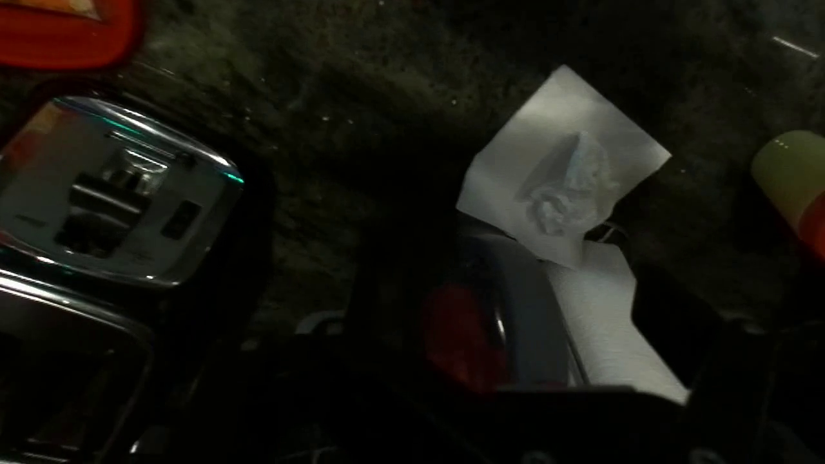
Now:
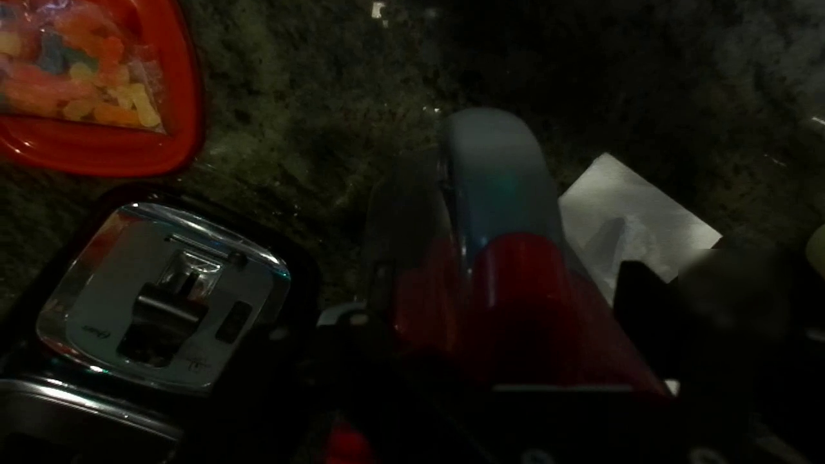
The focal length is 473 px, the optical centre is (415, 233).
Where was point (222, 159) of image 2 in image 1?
[165, 54]
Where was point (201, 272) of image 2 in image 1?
[145, 171]
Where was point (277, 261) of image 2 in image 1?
[227, 164]
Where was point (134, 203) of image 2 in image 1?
[69, 96]
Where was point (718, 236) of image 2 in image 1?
[667, 155]
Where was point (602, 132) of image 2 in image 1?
[563, 38]
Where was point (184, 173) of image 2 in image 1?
[125, 68]
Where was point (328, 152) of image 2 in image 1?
[279, 50]
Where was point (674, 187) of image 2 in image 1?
[632, 99]
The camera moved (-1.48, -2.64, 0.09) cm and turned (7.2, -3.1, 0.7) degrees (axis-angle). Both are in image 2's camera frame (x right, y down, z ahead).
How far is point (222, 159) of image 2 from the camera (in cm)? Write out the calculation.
Match in image 1: (165, 54)
Lens distortion: small
Corrected for the turn = (165, 54) rotated by (-7.2, 3.1, -0.7) degrees = (204, 126)
Shift in y = 126 - 159 = -33 px
Pixels from centre = 126 - 233 = -107 px
Depth = (focal length * move down - pixels from centre * move ahead) / shift = (473 * (-2.64) - (-107) * 0.09) / (-33) = (-1248.72 - (-9.63)) / (-33) = -1239.09 / (-33) = 37.5 cm
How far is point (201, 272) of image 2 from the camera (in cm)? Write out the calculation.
Match in image 1: (145, 171)
Lens distortion: small
Corrected for the turn = (145, 171) rotated by (-7.2, 3.1, -0.7) degrees = (180, 235)
Shift in y = 235 - 272 = -37 px
Pixels from centre = 235 - 233 = 2 px
Depth = (focal length * move down - pixels from centre * move ahead) / shift = (473 * (-2.64) - 2 * 0.09) / (-37) = (-1248.72 - 0.18) / (-37) = -1248.9 / (-37) = 33.8 cm
